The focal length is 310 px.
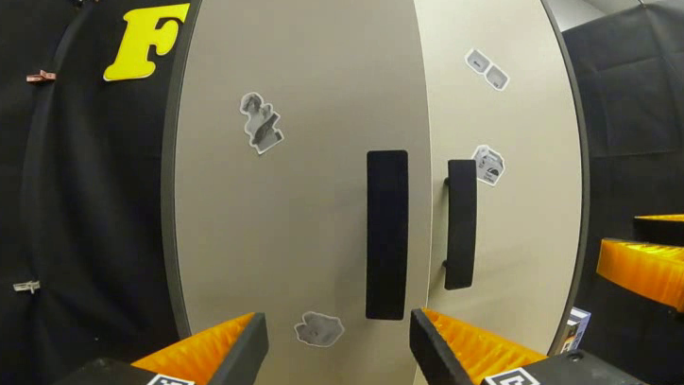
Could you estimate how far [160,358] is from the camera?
0.085 metres

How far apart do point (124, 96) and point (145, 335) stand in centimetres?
83.4

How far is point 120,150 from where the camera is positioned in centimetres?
69.6

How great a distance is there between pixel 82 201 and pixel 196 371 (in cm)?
90.3

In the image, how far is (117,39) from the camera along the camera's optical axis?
667 mm

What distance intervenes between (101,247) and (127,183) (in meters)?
0.239

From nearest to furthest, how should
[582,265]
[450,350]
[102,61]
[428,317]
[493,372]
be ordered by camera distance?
[493,372]
[450,350]
[428,317]
[582,265]
[102,61]

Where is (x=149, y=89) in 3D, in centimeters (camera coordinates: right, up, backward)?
(-57.3, 33.9, -72.0)

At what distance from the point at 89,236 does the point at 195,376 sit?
899mm

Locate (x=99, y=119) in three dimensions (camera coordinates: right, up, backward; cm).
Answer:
(-72.3, 23.2, -66.5)

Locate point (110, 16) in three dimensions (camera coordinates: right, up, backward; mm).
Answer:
(-817, 684, -646)

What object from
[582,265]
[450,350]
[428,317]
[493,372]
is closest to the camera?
[493,372]

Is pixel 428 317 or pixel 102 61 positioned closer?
pixel 428 317

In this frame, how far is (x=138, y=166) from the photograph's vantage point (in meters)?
0.717

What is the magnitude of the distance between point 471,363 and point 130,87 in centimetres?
101.1

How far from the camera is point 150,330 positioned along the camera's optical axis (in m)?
0.702

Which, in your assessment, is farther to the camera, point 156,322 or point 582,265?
point 156,322

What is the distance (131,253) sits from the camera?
704 mm

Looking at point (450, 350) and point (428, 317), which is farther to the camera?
point (428, 317)

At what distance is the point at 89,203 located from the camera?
0.657 metres

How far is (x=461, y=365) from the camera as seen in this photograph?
0.089 meters

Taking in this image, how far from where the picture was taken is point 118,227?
69.3cm

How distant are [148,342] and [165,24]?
1169 millimetres
